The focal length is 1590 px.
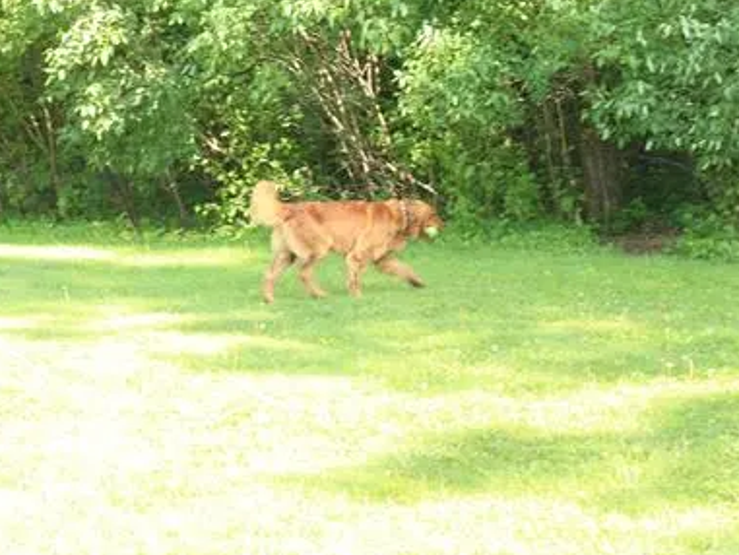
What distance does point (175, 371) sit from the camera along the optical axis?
9.16 metres

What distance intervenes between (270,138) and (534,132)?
11.4 feet

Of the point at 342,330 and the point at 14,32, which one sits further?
the point at 14,32

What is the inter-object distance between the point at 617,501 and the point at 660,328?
486 centimetres

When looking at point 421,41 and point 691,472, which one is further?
point 421,41

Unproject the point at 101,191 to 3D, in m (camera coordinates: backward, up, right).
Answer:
(-22.82, 1.24, -3.85)

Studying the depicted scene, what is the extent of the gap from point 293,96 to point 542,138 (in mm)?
3161

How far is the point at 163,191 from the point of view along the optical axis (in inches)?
877

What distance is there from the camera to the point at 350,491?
19.9 ft

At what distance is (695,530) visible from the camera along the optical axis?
17.6 ft

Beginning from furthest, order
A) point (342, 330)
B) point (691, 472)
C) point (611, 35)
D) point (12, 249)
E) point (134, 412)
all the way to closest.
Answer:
point (12, 249) → point (611, 35) → point (342, 330) → point (134, 412) → point (691, 472)

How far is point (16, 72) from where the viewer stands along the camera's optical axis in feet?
74.2

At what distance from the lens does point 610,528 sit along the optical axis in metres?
5.38

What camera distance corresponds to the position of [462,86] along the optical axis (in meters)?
16.5

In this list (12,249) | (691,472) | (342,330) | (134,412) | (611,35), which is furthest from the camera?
(12,249)

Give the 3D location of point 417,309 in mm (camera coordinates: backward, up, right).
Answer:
(-11874, -239, 362)

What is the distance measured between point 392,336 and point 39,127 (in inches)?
556

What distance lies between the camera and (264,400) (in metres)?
8.15

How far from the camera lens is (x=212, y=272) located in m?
15.3

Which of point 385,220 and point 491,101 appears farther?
point 491,101

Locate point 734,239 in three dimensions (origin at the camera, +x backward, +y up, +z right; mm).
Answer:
(-15826, 377, 3628)

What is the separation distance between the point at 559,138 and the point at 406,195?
2070 mm

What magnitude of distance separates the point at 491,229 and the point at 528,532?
12802mm
